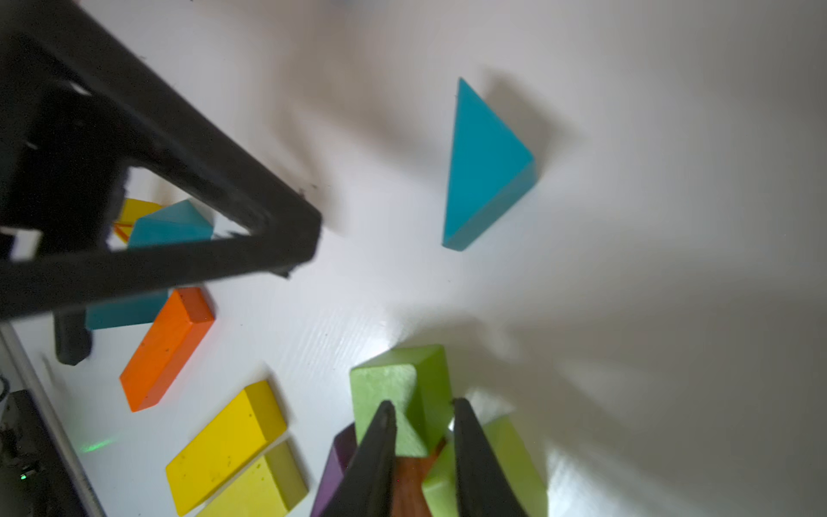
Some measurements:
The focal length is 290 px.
[INFO] TCP lateral offset to the teal block near (492, 162) (mm; count right as positive): 26
[INFO] TCP lateral offset to the orange bar near (185, 318) (mm; use signs: + is right): -141
[INFO] TCP lateral offset to the green cube near (526, 483) (mm; use signs: + is right): 39
[INFO] depth of the green cube near (526, 483) (mm): 104
